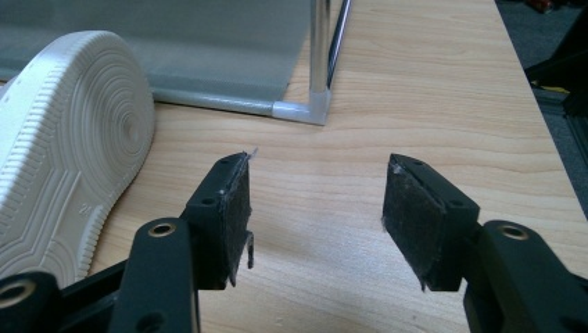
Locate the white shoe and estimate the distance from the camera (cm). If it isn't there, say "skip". (65, 149), 12 centimetres
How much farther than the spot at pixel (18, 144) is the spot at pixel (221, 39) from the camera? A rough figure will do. 16 centimetres
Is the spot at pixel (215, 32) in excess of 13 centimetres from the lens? yes
